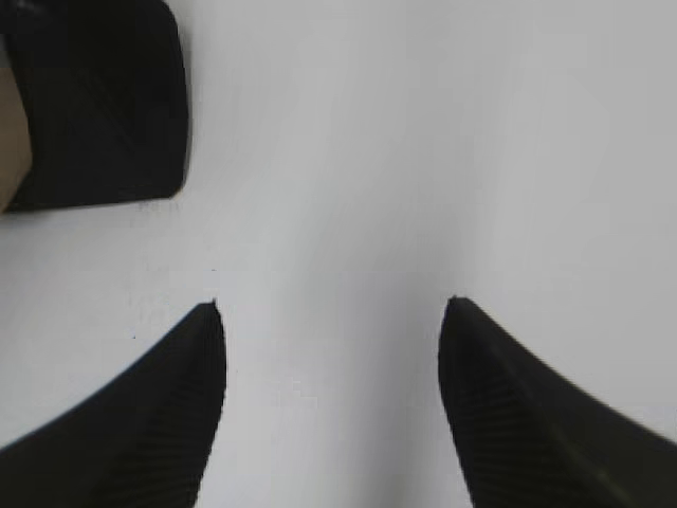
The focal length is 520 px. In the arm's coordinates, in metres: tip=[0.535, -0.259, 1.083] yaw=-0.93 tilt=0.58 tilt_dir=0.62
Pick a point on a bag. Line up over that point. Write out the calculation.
Bag: at (96, 106)
Spot straight below the gripper: (323, 323)
Error right in the image: about -0.135 m
Error up in the image: about 0.130 m
Image right, in the arm's axes = (cos(yaw), sin(yaw)) = (cos(-0.93), sin(-0.93)) = (0.598, -0.802)
Image up, in the arm's axes = (-sin(yaw), cos(yaw)) = (0.802, 0.598)
Move = error right * image right + error up * image up = -0.135 * (0.598, -0.802) + 0.130 * (0.802, 0.598) = (0.024, 0.186) m
Target = tip + move = (0.535, -0.259) + (0.024, 0.186) = (0.559, -0.073) m
Distance to move = sqrt(0.024^2 + 0.186^2) = 0.188 m
Lined up before the move (within 0.02 m)? 0.188 >= 0.02, so no
